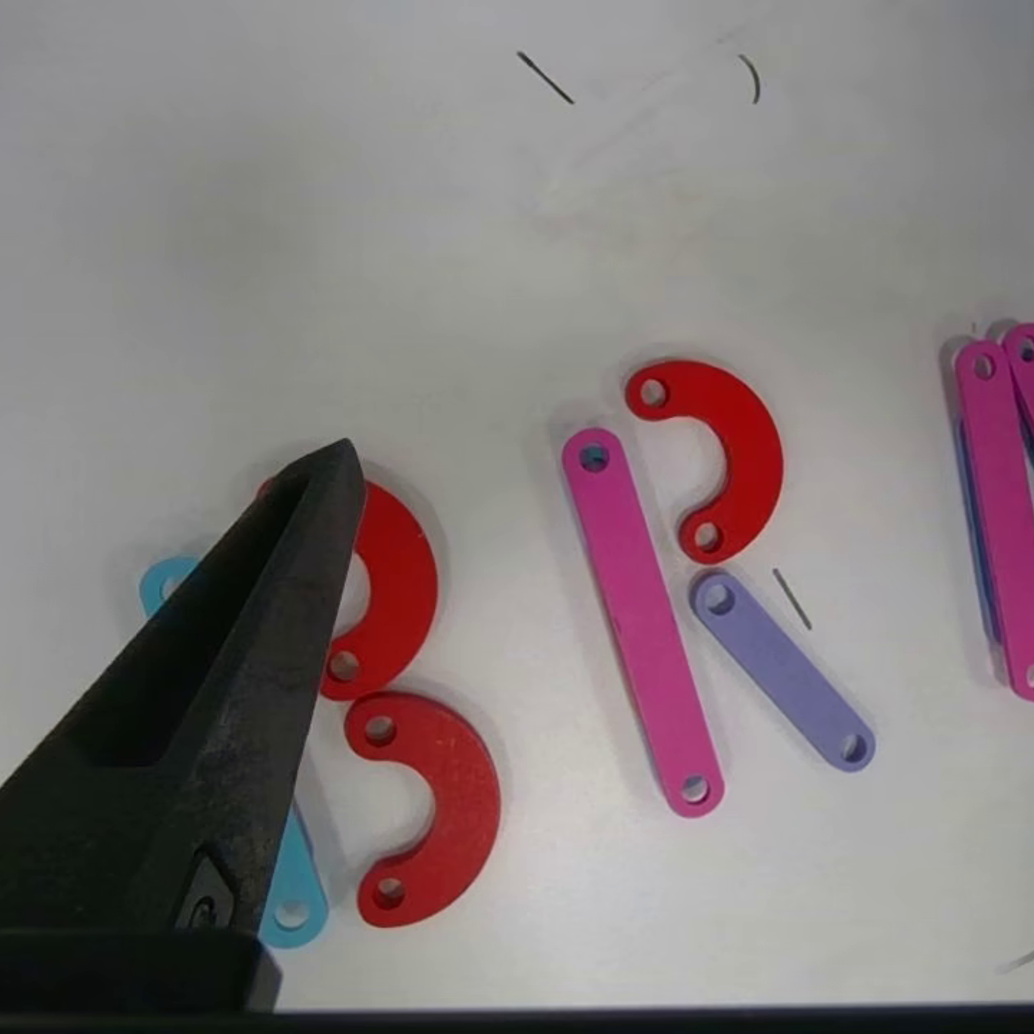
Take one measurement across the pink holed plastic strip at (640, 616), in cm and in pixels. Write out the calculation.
True size ≈ 13.2 cm
Edge pixels: (584, 432), (701, 813)
Size in the image = √((701 − 584)² + (813 − 432)²) = 399 px
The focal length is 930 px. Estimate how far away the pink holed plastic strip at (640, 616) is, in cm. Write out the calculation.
Depth = focal length × true size / size in the image = 930 × 13.2 / 399 = 30.8 cm
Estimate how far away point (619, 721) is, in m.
0.307
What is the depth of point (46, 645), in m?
0.267
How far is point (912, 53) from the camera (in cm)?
33.3
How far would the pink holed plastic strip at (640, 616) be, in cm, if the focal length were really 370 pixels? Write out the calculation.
Depth = focal length × true size / size in the image = 370 × 13.2 / 399 = 12.2 cm
